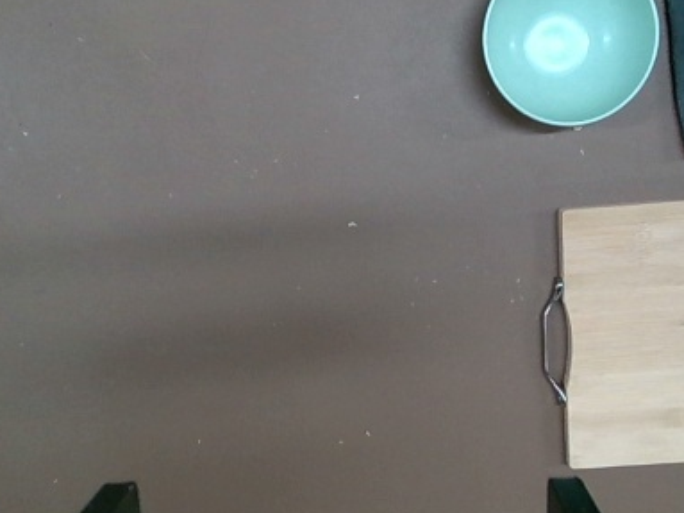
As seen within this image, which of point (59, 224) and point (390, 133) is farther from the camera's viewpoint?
point (59, 224)

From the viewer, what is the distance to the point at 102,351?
0.643 m

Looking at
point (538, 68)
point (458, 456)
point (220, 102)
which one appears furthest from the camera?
point (458, 456)

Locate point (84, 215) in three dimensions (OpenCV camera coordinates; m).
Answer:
(-0.224, -0.036, 0.621)

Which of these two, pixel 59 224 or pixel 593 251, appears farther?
pixel 59 224

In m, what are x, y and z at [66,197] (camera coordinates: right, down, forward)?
(-0.239, -0.052, 0.619)

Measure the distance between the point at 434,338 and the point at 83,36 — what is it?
1.303 ft

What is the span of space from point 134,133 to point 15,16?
0.137 metres

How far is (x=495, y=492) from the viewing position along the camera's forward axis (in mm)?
637

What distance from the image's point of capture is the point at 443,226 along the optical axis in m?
0.595

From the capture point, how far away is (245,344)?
630mm

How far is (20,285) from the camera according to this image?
0.638 m

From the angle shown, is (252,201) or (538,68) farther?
(252,201)

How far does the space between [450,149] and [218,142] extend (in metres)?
0.198

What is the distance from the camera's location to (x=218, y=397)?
25.30 inches

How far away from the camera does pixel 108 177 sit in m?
0.612

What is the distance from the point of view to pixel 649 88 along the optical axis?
55.9cm

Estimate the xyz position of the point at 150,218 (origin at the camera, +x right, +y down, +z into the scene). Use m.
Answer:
(-0.166, -0.033, 0.616)

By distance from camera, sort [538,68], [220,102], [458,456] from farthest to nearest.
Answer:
1. [458,456]
2. [220,102]
3. [538,68]

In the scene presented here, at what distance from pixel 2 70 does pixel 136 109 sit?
4.69 inches

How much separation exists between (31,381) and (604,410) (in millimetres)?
521

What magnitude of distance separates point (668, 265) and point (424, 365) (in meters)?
0.230

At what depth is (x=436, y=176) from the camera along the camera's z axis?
587mm
